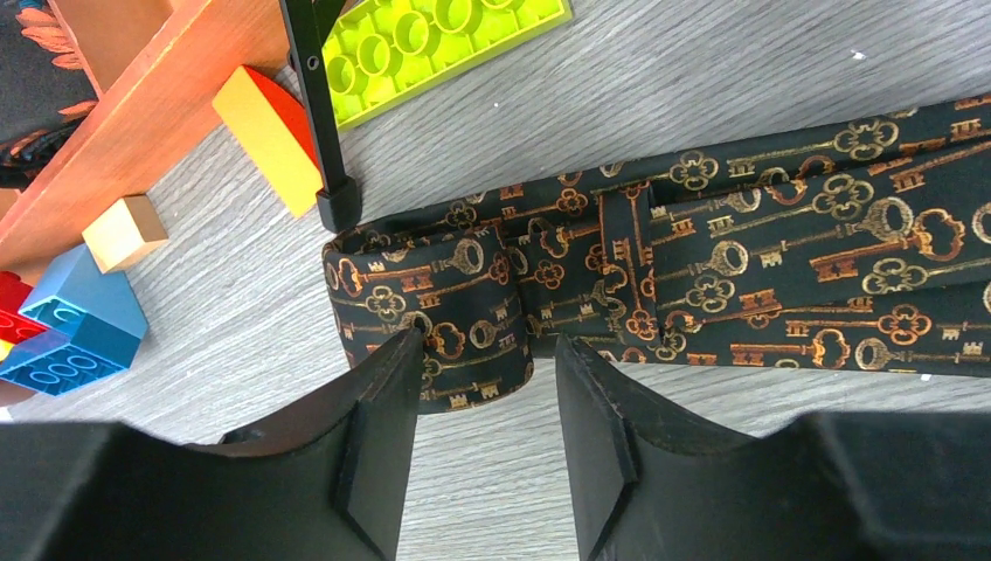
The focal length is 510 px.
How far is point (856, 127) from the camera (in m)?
0.12
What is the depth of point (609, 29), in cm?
14.6
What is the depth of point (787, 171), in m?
0.13
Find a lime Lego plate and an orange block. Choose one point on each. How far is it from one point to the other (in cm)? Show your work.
Lime Lego plate: pixel (403, 43), depth ≈ 16.4 cm
Orange block: pixel (260, 110), depth ≈ 18.7 cm
Gap in the image plane ≈ 5.9 cm
Depth gap = 18.7 - 16.4 = 2.3 cm
Total distance = sqrt(gap in the image plane^2 + depth gap^2) = sqrt(5.9^2 + 2.3^2) = 6.3 cm
